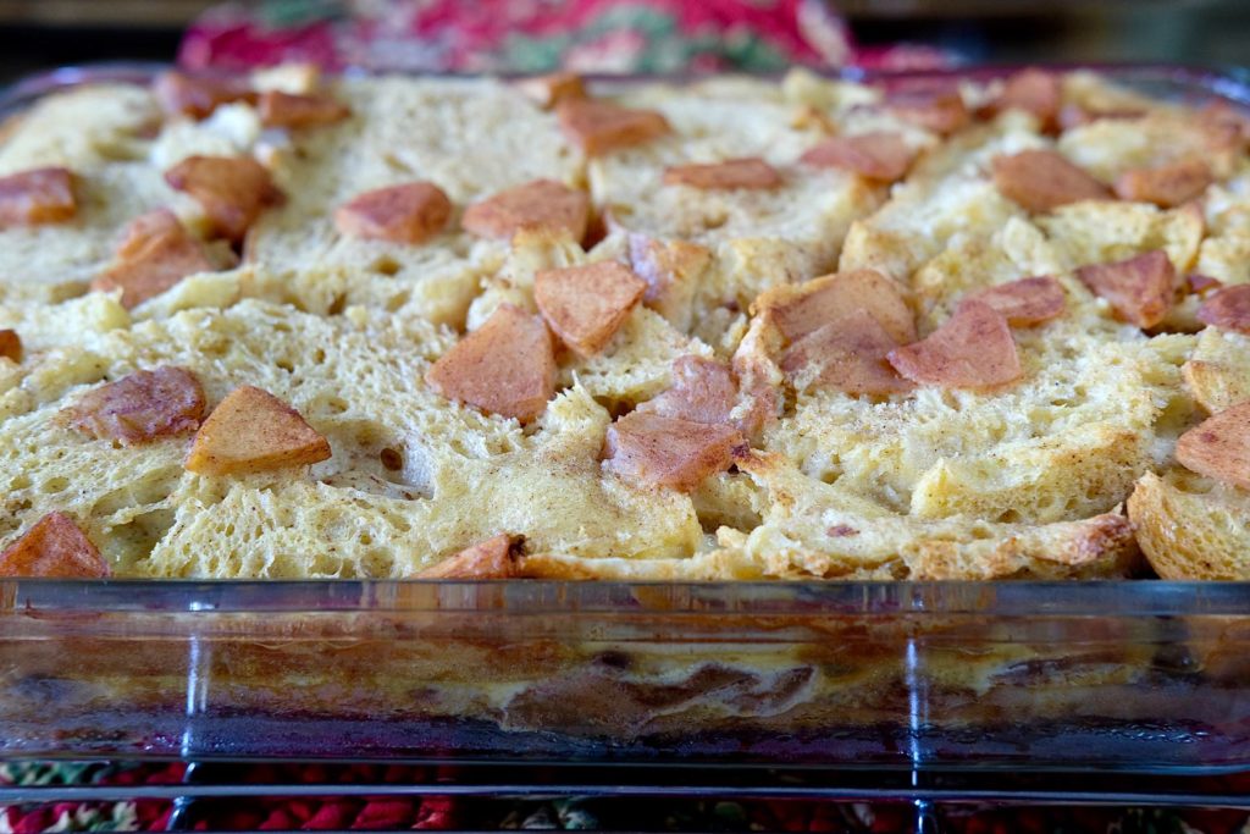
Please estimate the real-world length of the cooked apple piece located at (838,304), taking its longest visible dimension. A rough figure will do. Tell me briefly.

The maximum extent of the cooked apple piece located at (838,304) is roughly 3 centimeters.

